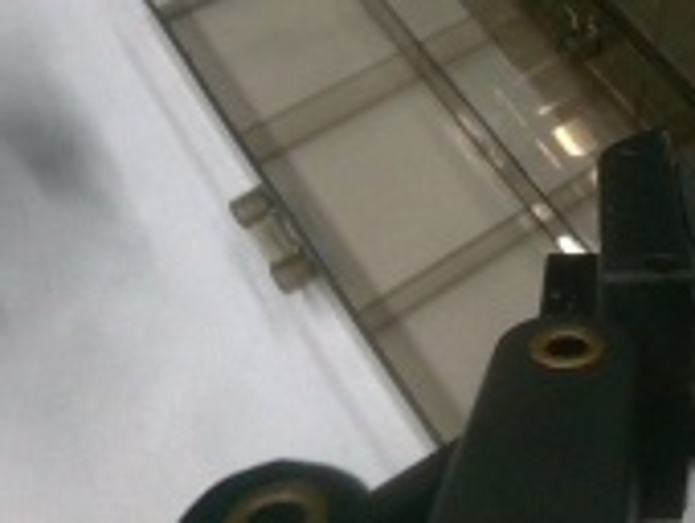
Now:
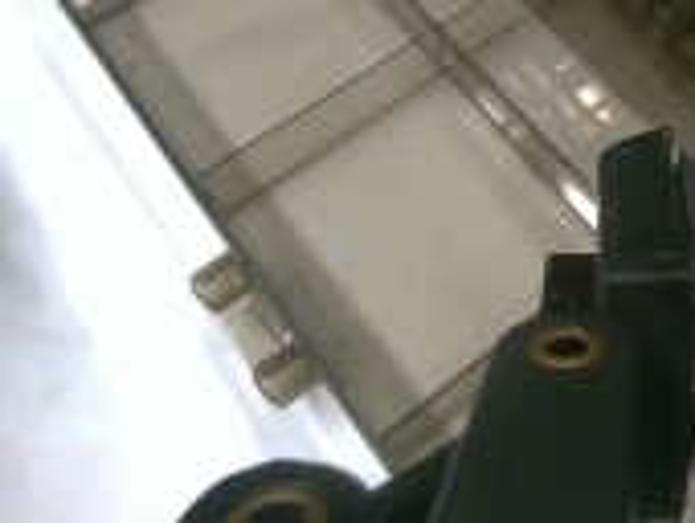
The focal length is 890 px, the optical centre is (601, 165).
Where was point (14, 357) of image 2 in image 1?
[96, 252]
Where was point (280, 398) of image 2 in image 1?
[287, 287]
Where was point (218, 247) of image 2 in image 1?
[251, 184]
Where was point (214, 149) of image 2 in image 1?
[249, 118]
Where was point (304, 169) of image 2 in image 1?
[313, 138]
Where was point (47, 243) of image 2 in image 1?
[122, 176]
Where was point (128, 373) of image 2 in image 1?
[178, 269]
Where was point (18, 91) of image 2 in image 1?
[104, 67]
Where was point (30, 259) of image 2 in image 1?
[110, 186]
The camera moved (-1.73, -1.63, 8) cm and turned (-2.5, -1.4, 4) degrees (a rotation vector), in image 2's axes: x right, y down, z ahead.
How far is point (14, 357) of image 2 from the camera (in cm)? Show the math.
In image 1: (96, 252)
Lens distortion: small
With the camera's turn undone = (96, 252) rotated by (2.5, 1.4, -4) degrees = (132, 246)
Parallax in x = 132 - 14 = 118 px
Pixels from centre = 132 - 601 = -469 px
Depth = (focal length · move right - pixels from centre · move ahead) / parallax = (890 · (-1.73) - (-469) · 8) / 118 = (-1539.7 - (-3752)) / 118 = 2212.3 / 118 = 18.7 cm
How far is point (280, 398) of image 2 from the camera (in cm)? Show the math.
In image 1: (287, 287)
Lens distortion: small
With the camera's turn undone = (287, 287) rotated by (2.5, 1.4, -4) degrees = (321, 267)
Parallax in y = 267 - 398 = -131 px
Pixels from centre = 267 - 165 = 102 px
Depth = (focal length · move down - pixels from centre · move ahead) / parallax = (890 · (-1.63) - 102 · 8) / (-131) = (-1450.7 - 816) / (-131) = -2266.7 / (-131) = 17.3 cm
